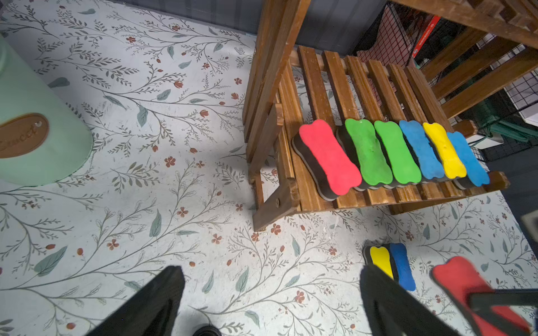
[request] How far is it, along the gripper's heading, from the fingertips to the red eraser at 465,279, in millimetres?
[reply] 63mm.
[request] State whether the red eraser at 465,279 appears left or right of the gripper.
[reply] Right.
